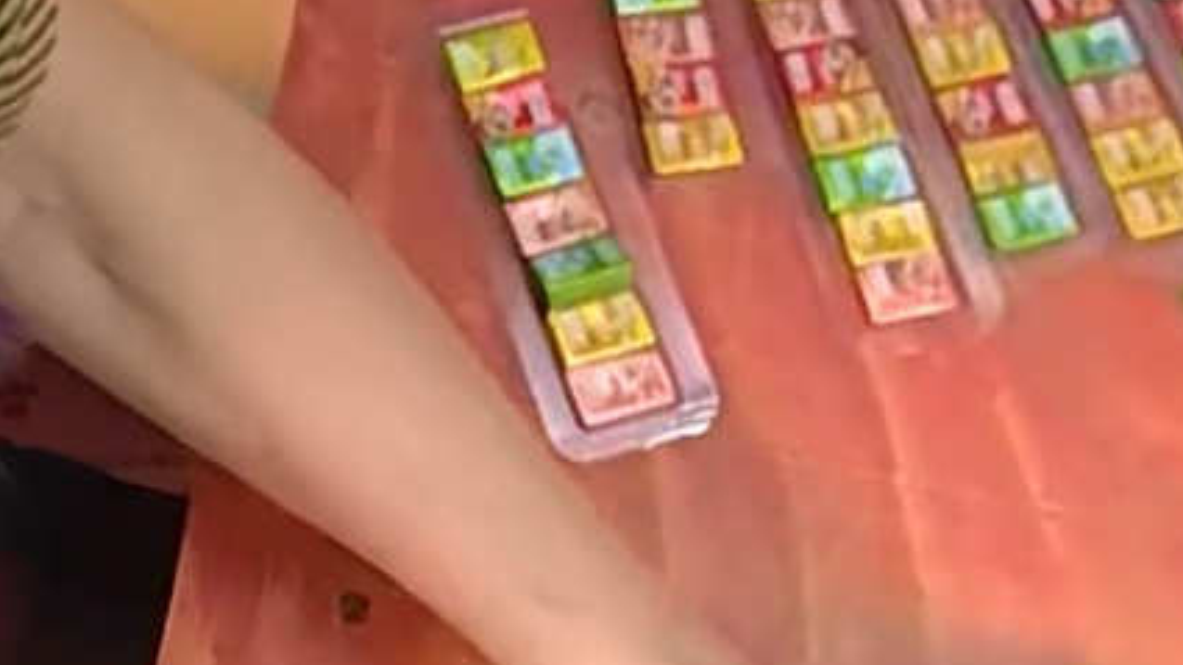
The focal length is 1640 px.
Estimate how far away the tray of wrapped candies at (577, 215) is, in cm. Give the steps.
Opposite edges: (475, 15), (649, 452)
Physical size ≈ 12.7 cm
Size in pixels = √((649 − 475)² + (452 − 15)²) = 470 px
Distance from the camera = focal length × physical size / size in pixels = 1640 × 12.7 / 470 = 44.3 cm
